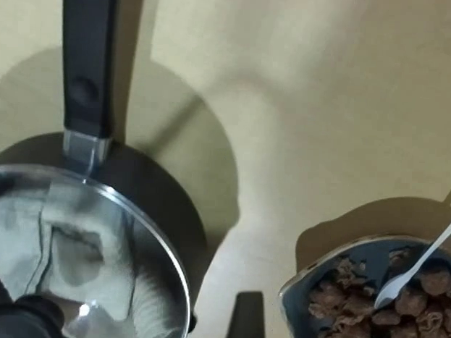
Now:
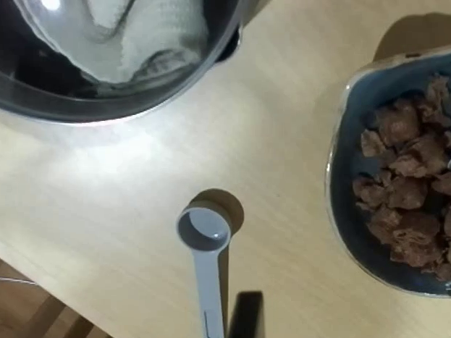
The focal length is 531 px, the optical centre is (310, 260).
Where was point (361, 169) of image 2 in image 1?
[321, 326]
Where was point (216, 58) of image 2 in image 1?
[188, 331]
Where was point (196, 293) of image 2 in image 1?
out of view
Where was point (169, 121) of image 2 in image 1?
out of view
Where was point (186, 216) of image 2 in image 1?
out of view
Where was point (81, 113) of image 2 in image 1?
out of view
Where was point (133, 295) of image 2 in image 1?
out of view
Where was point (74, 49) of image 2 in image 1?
out of view
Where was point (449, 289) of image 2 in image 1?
out of view
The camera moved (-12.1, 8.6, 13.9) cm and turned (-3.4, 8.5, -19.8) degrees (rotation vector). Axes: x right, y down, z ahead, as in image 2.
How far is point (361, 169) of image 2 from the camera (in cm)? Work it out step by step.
Same point in image 1: (321, 326)
Lens distortion: small
Without the rotation = (321, 326) rotated by (3.4, -8.5, 19.8) degrees = (226, 282)
Shift in x = 226 - 361 = -135 px
Pixels from centre = 226 - 310 = -84 px
Depth = (focal length * move right - pixels from centre * move ahead) / shift = (531 * (-12.1) - (-84) * 13.9) / (-135) = (-6425.1 - (-1167.6)) / (-135) = -5257.5 / (-135) = 38.9 cm
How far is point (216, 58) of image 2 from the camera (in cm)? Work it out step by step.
Same point in image 1: (188, 331)
Lens distortion: small
Without the rotation = (188, 331) rotated by (3.4, -8.5, 19.8) degrees = (91, 241)
Shift in y = 241 - 58 = 183 px
Pixels from centre = 241 - 260 = -19 px
Depth = (focal length * move down - pixels from centre * move ahead) / shift = (531 * 8.6 - (-19) * 13.9) / 183 = (4566.6 - (-264.1)) / 183 = 4830.7 / 183 = 26.4 cm
